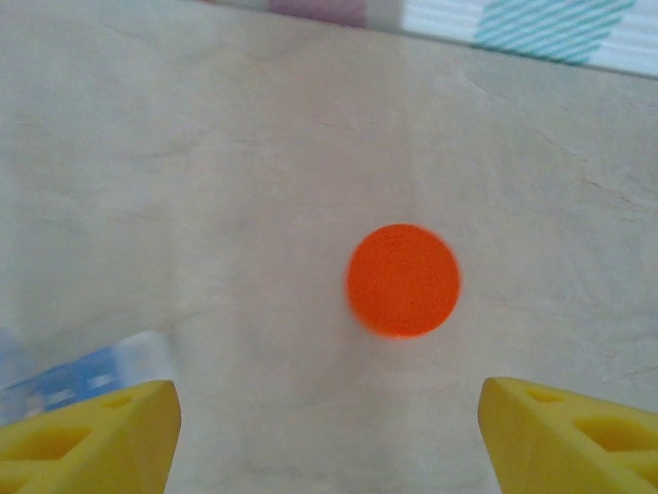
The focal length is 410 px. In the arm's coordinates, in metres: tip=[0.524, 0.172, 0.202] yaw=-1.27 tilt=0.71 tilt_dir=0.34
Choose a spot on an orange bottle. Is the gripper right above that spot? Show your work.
Orange bottle: pixel (403, 280)
Where the gripper would land: (339, 367)
Error right in the picture ≈ 0.030 m
Error up in the picture ≈ 0.041 m
Picture right, in the arm's axes = (cos(yaw), sin(yaw)) = (cos(-1.27), sin(-1.27)) = (0.296, -0.955)
Picture up, in the arm's axes = (-sin(yaw), cos(yaw)) = (0.955, 0.296)
Move = error right × picture right + error up × picture up = 0.030 × (0.296, -0.955) + 0.041 × (0.955, 0.296) = (0.048, -0.017) m
New position = tip + move = (0.524, 0.172) + (0.048, -0.017) = (0.572, 0.155) m
Distance to move = √(0.048² + (-0.017)²) = 0.051 m
Lined up (within 0.02 m)? 0.051 ≥ 0.02, so no
